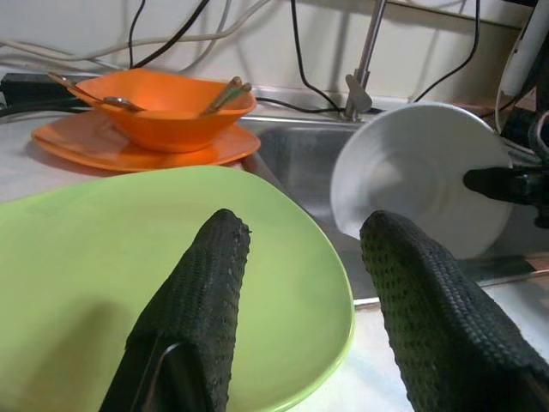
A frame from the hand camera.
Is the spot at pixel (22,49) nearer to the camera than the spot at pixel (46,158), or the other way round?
The spot at pixel (46,158) is nearer the lens.
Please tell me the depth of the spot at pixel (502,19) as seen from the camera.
0.687 m.
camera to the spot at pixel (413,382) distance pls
0.070 m.
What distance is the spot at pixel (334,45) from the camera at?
I'd estimate 0.629 m.
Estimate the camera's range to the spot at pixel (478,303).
Maybe 0.061 m.
